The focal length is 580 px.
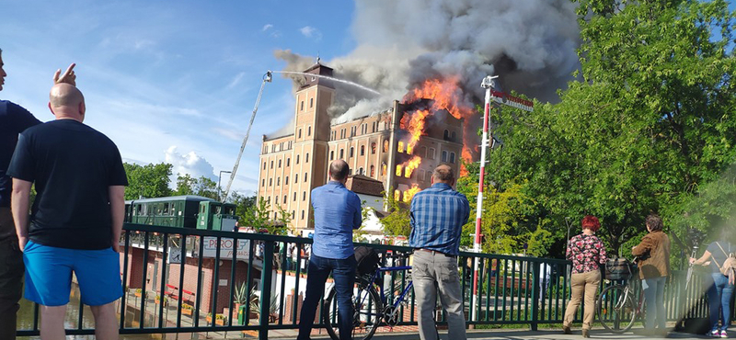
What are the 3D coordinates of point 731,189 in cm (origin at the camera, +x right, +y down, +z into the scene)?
(1019, 55, 1636)

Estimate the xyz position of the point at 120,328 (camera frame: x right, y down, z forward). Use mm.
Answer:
(-2449, 1568, 5770)

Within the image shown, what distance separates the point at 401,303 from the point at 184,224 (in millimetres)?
34658

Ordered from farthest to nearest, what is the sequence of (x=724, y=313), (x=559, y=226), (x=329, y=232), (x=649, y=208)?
(x=559, y=226) > (x=649, y=208) > (x=724, y=313) > (x=329, y=232)

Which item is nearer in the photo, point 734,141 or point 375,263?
point 375,263

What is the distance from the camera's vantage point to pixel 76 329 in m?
5.61

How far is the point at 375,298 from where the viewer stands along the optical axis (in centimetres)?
675

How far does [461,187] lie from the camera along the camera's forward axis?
151 ft

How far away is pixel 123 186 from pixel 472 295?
545cm

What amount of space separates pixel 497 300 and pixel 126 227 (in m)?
5.18

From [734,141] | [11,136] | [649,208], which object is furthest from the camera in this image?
[649,208]

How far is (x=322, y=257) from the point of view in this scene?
18.8ft

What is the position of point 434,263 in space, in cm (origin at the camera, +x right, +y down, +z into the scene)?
(65, 91, 568)

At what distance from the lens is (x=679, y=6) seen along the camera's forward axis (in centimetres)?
1856

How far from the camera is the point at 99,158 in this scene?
357cm

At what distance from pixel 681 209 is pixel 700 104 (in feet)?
11.0

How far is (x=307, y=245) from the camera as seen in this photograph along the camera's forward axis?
7602mm

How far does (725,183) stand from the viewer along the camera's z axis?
55.1 feet

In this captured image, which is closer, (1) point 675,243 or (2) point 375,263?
(2) point 375,263

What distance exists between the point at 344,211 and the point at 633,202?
1764 centimetres

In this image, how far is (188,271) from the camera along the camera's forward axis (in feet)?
125

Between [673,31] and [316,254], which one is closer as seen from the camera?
[316,254]

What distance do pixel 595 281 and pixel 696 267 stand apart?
3.54 meters
